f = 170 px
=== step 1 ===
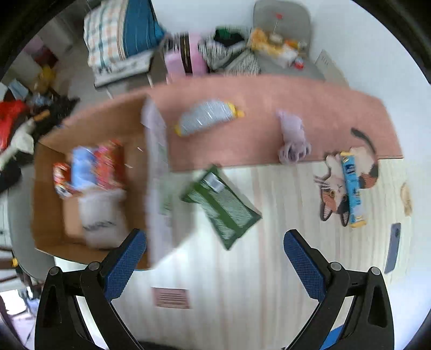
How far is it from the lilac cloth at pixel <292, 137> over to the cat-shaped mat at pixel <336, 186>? 155 millimetres
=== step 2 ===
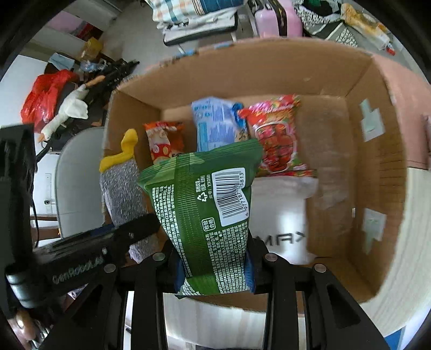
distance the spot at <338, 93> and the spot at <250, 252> 244 millimetres
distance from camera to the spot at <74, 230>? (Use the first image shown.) 283 millimetres
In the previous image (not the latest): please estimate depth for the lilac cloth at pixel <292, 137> 290 millimetres
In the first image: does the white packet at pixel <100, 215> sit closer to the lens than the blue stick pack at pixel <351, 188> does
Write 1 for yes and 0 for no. 1
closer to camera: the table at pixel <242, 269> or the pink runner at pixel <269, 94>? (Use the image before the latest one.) the table
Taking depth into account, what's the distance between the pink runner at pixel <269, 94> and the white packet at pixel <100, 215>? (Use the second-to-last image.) 433 millimetres
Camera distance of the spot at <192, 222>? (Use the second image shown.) 82 millimetres
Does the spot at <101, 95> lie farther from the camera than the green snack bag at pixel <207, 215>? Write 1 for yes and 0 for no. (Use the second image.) 1
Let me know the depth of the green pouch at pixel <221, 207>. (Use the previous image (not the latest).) 270 millimetres
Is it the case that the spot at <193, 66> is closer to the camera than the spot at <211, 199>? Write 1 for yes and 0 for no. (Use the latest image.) 0
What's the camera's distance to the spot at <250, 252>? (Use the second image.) 83 millimetres
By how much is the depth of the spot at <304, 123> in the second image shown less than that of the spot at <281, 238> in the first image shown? 80 millimetres
